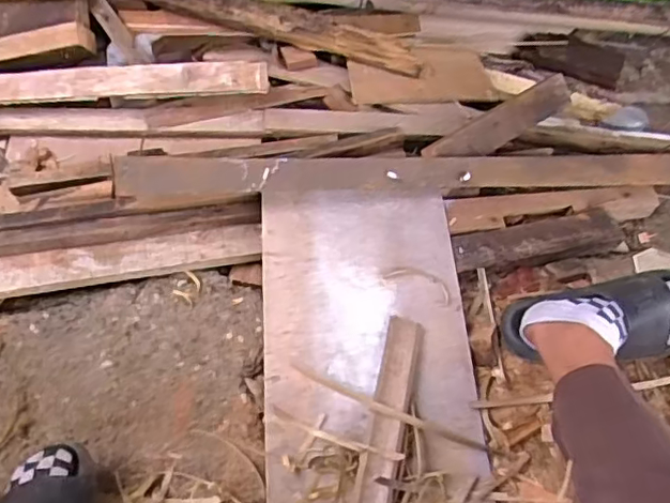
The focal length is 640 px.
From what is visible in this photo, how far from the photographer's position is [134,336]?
90.0 cm

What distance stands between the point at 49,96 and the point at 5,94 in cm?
7.1

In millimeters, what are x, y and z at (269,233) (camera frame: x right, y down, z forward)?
(-96, -26, 927)

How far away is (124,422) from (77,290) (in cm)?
22.9

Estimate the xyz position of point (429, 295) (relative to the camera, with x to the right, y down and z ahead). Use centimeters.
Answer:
(13.3, 6.2, 89.4)

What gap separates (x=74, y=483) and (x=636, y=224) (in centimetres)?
91.4

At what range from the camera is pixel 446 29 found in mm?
1173

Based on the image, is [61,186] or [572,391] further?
[61,186]

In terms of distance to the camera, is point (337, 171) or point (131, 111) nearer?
point (337, 171)

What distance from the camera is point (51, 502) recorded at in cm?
66.7

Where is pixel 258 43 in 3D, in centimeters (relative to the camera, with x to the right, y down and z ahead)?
(-14.7, -40.0, 122.5)

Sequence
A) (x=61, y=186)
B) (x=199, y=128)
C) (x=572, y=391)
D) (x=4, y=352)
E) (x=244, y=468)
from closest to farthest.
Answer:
1. (x=572, y=391)
2. (x=244, y=468)
3. (x=4, y=352)
4. (x=61, y=186)
5. (x=199, y=128)

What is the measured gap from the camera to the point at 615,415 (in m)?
0.651

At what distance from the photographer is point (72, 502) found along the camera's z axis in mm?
690

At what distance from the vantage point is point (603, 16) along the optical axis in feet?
3.932

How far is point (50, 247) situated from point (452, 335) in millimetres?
587

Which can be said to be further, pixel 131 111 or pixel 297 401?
pixel 131 111

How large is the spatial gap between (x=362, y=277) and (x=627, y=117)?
562 mm

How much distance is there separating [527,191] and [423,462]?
0.468 meters

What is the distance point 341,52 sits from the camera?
3.774 ft

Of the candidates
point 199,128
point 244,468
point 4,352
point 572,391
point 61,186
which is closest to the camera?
point 572,391

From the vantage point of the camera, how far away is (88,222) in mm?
940

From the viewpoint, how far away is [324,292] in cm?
89.3
